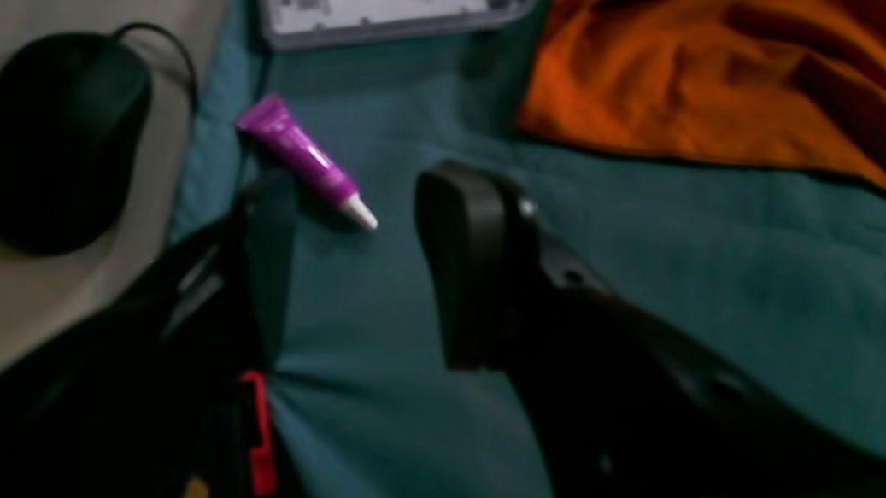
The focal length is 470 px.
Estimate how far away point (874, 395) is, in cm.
22.9
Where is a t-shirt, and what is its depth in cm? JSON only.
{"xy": [730, 55], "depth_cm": 24.8}
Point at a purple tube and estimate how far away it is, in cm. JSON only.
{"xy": [308, 161], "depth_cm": 21.8}
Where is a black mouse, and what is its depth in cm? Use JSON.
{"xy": [56, 140], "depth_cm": 19.1}
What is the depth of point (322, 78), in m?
0.236
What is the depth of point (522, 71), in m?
0.244
